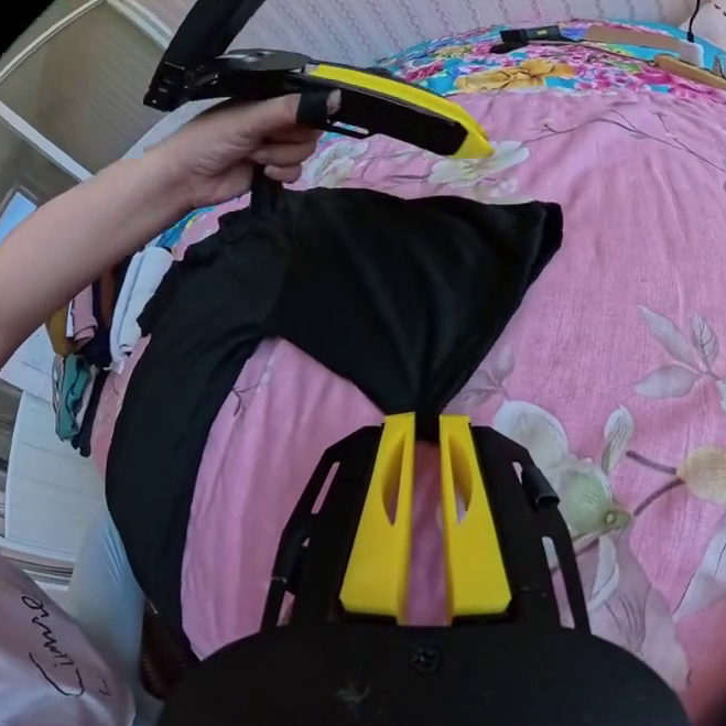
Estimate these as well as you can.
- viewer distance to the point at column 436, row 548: 13.7 cm
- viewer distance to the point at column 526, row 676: 2.8 cm
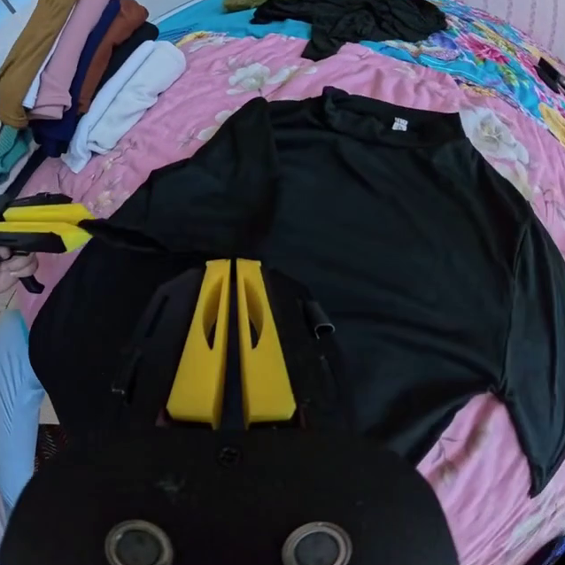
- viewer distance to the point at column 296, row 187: 27.6 cm
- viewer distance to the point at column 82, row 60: 22.4 cm
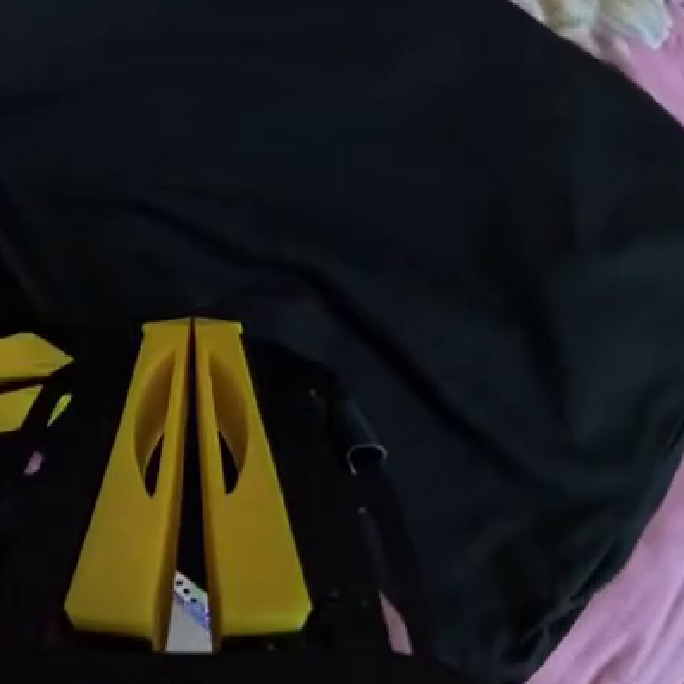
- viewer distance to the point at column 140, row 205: 18.5 cm
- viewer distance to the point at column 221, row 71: 19.9 cm
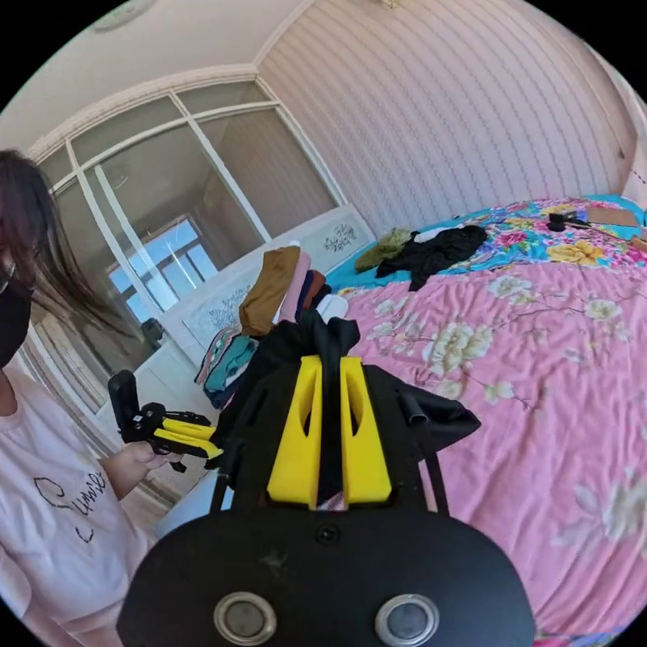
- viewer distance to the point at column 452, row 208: 156.8 cm
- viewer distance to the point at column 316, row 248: 186.1 cm
